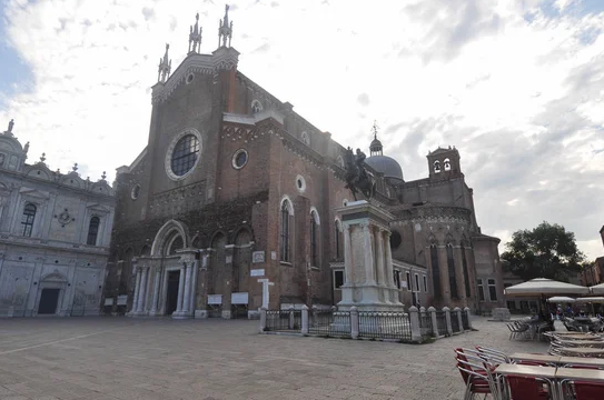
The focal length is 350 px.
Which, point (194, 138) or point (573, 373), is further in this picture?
point (194, 138)

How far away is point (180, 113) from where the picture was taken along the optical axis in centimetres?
2924

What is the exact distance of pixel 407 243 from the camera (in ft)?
112

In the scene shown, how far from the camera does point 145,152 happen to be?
30.9m

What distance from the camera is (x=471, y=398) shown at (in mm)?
4313

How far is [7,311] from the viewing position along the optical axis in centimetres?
2462

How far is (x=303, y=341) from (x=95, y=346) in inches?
239

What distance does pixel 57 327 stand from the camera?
52.9ft

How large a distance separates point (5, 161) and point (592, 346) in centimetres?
3502

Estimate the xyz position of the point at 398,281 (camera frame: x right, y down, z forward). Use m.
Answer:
(7.55, 6.41, 27.61)

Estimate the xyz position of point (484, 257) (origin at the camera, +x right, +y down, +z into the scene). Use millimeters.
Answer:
(18686, 5889, 36365)

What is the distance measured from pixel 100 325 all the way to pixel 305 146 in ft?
55.2

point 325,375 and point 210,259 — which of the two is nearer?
point 325,375

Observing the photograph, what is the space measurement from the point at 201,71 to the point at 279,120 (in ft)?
32.6

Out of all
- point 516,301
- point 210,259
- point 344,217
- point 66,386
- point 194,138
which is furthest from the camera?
point 516,301

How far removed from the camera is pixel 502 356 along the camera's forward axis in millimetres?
4728

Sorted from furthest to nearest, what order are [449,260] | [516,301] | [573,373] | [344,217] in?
[516,301] → [449,260] → [344,217] → [573,373]

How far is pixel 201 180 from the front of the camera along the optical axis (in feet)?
84.6

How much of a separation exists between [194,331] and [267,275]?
6431mm

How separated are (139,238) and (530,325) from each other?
26.3 meters

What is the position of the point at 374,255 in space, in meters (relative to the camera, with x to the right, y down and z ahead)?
(3.16, 2.42, 15.46)

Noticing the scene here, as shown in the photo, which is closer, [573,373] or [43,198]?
[573,373]

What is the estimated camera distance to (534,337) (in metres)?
13.2
